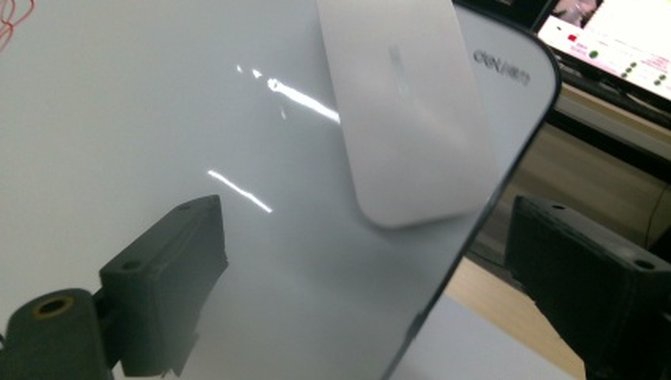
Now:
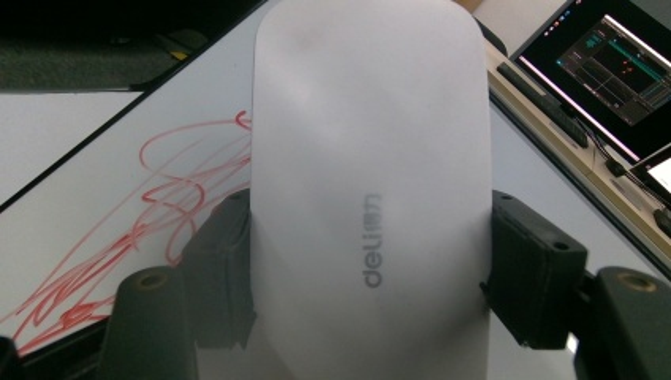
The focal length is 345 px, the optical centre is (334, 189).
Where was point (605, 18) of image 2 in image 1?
out of view
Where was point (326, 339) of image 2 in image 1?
out of view
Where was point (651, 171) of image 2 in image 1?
[538, 37]
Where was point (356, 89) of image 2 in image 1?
out of view
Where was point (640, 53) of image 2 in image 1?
out of view
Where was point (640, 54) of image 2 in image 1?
out of view
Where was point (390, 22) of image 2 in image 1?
out of view
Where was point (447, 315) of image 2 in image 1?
out of view
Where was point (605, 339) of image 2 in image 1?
on the gripper
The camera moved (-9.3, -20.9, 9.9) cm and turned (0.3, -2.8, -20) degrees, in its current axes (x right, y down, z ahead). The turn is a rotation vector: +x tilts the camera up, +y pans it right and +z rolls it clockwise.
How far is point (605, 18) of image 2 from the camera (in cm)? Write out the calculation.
Match in image 1: out of view, so can't triangulate
Depth by eye ≈ 119.9 cm
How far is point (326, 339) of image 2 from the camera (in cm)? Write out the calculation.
Match in image 1: out of view, so can't triangulate
Depth by eye ≈ 8.4 cm
